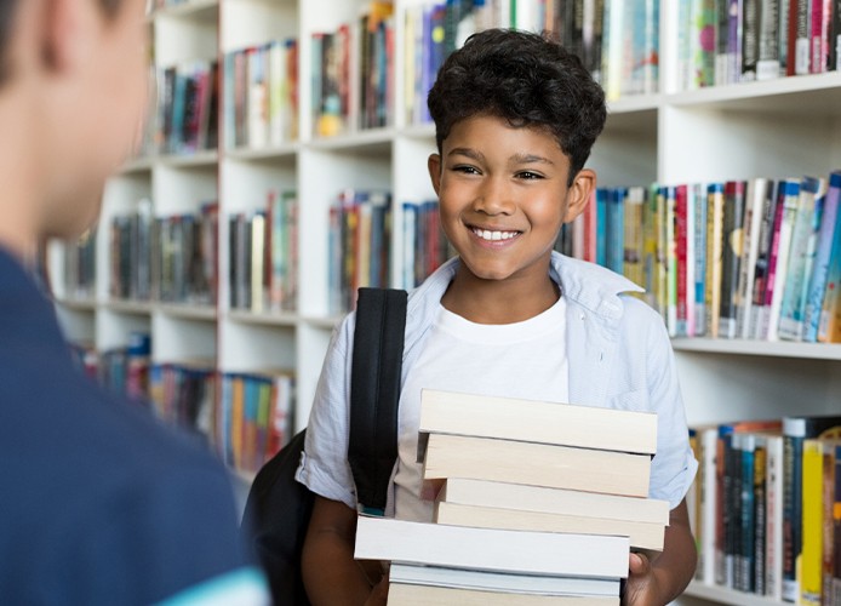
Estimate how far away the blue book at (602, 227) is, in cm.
233.5
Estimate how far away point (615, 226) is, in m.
2.316
